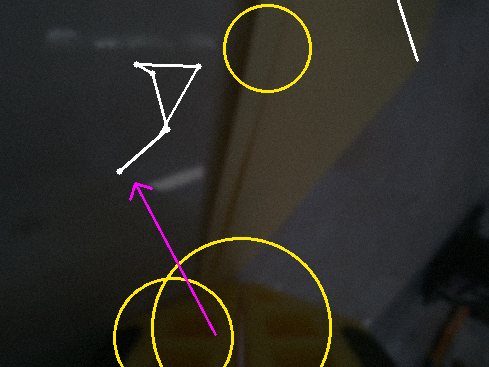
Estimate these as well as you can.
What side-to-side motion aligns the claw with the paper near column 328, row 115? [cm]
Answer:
2.8 cm to the right
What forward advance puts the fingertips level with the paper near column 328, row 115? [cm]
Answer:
approx. 2.8 cm
